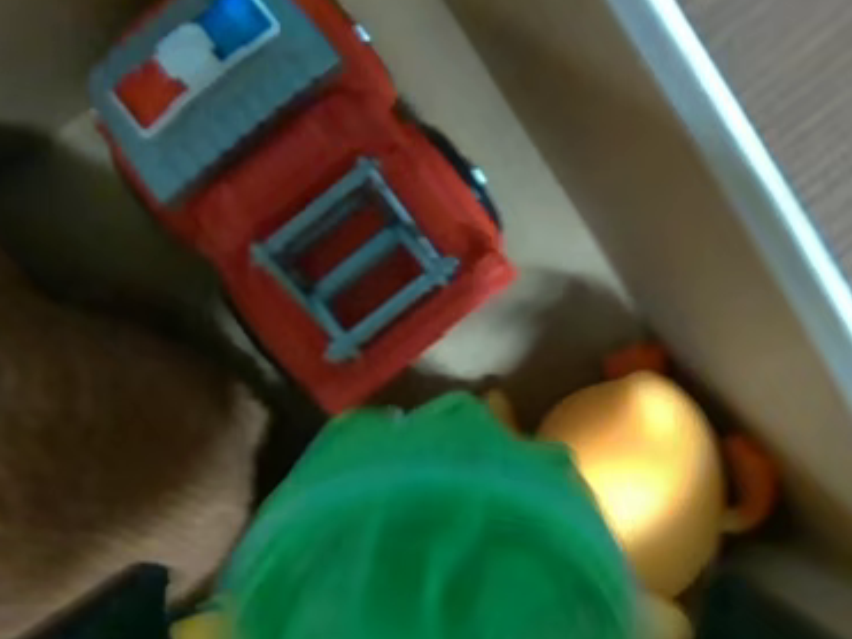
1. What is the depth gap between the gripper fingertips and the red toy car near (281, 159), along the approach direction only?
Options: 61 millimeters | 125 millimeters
61 millimeters
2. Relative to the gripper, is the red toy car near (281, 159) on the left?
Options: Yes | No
Yes
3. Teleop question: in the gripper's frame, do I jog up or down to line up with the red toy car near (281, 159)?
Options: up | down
up
